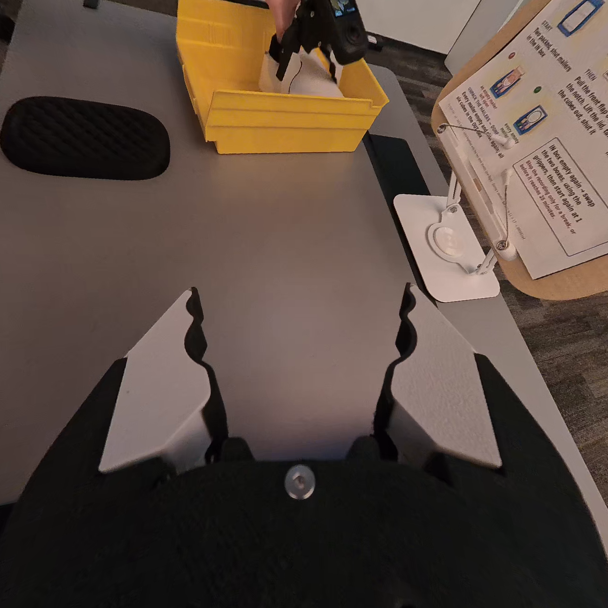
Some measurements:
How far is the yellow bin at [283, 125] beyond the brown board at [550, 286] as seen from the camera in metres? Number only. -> 0.125
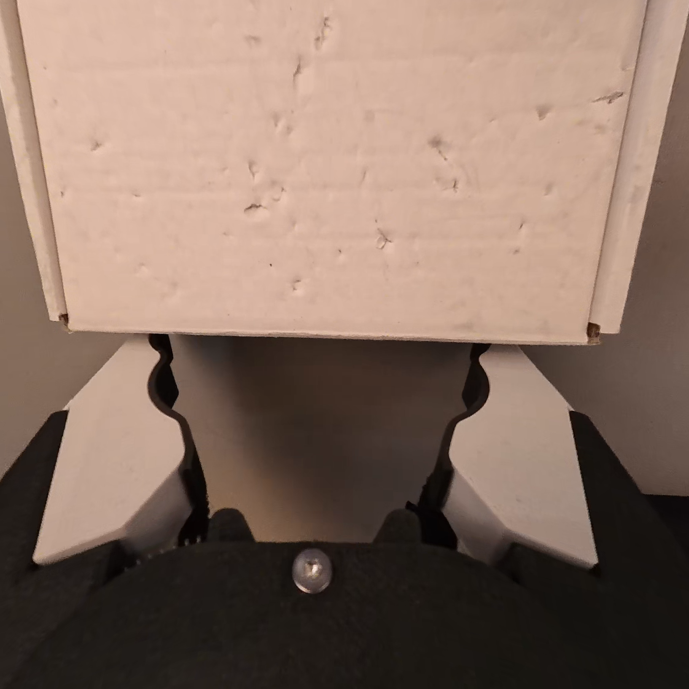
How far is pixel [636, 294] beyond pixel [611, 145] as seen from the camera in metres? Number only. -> 0.066
